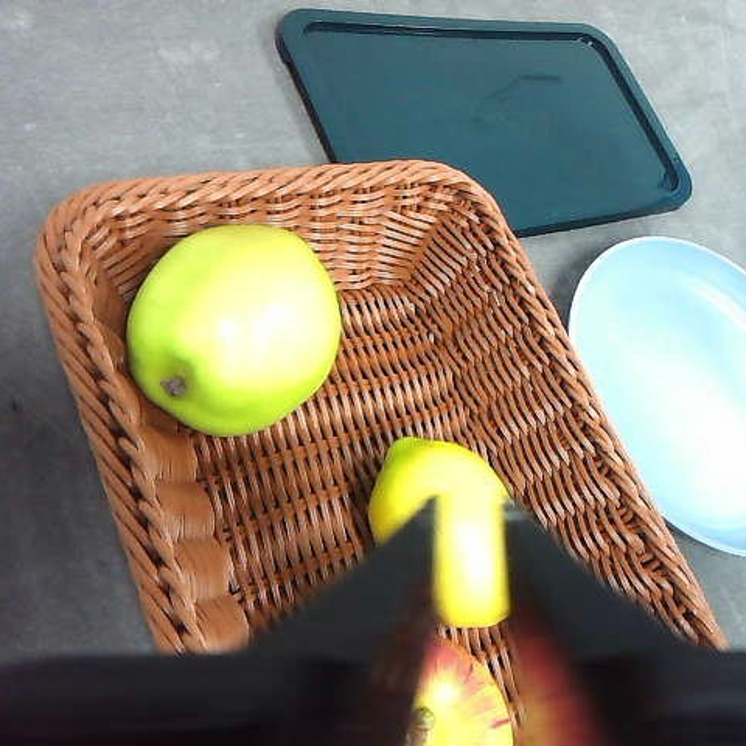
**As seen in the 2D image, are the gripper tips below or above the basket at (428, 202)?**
Below.

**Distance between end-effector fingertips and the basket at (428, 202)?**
23.5 centimetres.

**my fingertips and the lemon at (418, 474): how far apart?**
13.7 centimetres.

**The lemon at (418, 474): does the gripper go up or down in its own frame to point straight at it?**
Down.

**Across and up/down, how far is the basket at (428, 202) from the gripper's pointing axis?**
Left 2.0 centimetres, up 3.0 centimetres.

